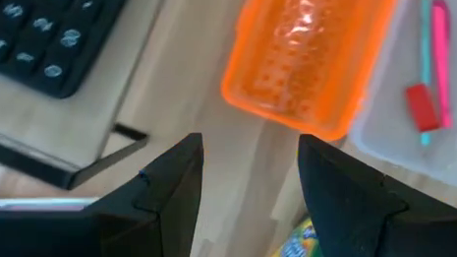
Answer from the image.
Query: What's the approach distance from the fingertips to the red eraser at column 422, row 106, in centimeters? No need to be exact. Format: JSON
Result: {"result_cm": 21}
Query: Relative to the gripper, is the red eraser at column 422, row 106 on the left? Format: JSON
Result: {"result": false}
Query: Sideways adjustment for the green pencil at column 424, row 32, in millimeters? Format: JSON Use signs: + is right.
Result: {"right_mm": 204}
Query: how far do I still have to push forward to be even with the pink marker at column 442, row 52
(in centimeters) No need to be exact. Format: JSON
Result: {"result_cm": 24}
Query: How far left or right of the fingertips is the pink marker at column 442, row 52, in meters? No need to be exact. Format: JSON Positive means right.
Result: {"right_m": 0.22}
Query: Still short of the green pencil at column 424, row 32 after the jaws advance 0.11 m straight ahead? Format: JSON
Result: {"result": true}
